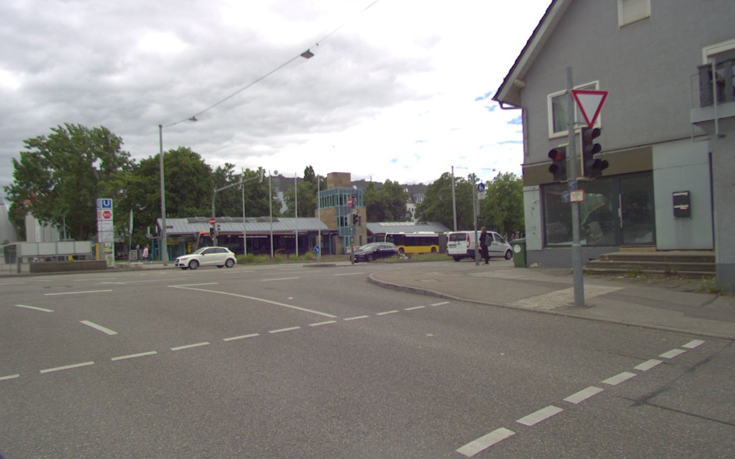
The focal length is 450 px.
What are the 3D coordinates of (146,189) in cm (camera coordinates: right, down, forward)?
(-3136, -553, 6316)

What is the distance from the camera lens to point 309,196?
3134 inches

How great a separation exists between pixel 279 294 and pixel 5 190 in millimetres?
72968

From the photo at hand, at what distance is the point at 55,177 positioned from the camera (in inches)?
2474

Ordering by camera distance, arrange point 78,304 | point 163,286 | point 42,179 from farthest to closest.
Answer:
point 42,179, point 163,286, point 78,304

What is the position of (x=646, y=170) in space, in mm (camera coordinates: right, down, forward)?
(8140, -1683, 13593)

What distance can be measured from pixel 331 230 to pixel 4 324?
49.2 metres

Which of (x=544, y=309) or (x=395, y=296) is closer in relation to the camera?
(x=544, y=309)

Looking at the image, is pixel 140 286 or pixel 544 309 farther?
pixel 140 286

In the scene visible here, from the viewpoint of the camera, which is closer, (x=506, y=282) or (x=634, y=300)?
(x=634, y=300)

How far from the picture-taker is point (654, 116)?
13.4 metres

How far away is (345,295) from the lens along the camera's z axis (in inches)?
384

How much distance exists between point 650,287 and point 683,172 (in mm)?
5149

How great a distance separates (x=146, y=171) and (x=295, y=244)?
41.2m

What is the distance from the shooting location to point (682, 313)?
22.9 feet

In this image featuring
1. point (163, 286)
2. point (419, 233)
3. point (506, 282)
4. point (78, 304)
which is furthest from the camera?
point (419, 233)

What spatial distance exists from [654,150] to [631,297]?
22.6 ft

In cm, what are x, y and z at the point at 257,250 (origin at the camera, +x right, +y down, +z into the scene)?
(-1117, 208, 4536)

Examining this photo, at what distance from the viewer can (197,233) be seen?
42.0 metres

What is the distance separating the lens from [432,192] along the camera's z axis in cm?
7854

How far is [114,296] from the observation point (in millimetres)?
10097

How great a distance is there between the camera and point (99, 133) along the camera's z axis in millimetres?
66448

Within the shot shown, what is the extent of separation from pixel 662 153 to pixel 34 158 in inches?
3152
